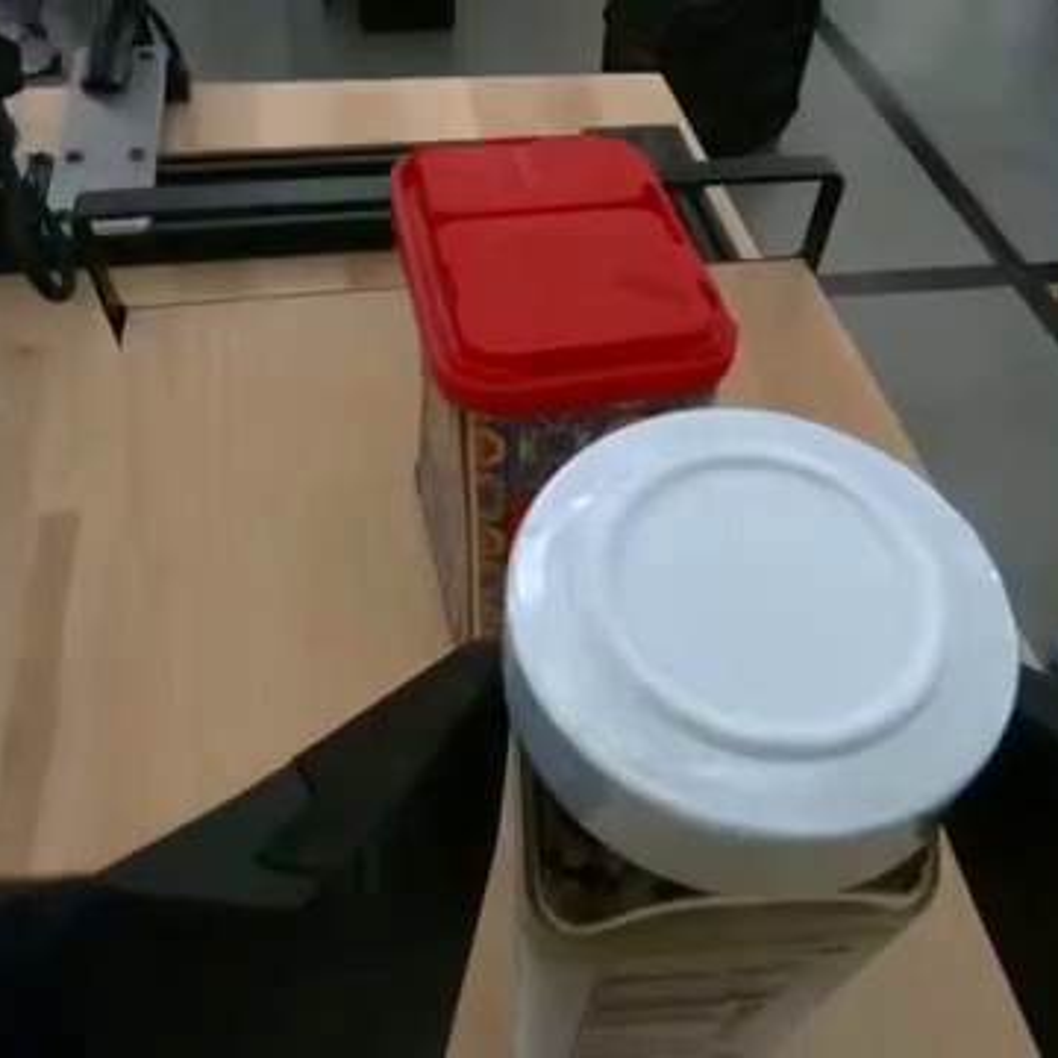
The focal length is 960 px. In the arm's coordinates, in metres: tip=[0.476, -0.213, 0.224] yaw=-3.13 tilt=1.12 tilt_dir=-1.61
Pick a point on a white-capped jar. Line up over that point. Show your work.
White-capped jar: at (759, 642)
Spot straight below the gripper: (717, 693)
Error right in the picture ≈ -0.002 m
Error up in the picture ≈ -0.013 m (measured in the arm's xy plane; from this camera angle, the point appears above the landing spot)
Picture right, in the arm's axes = (cos(yaw), sin(yaw)) = (cos(-3.13), sin(-3.13)) = (-1.000, -0.012)
Picture up, in the arm's axes = (-sin(yaw), cos(yaw)) = (0.012, -1.000)
Move = error right × picture right + error up × picture up = -0.002 × (-1.000, -0.012) + (-0.013) × (0.012, -1.000) = (0.002, 0.013) m
New position = tip + move = (0.476, -0.213) + (0.002, 0.013) = (0.478, -0.200) m
Distance to move = √(0.002² + 0.013²) = 0.013 m
Lined up already (within 0.02 m)? 0.013 < 0.02, so yes
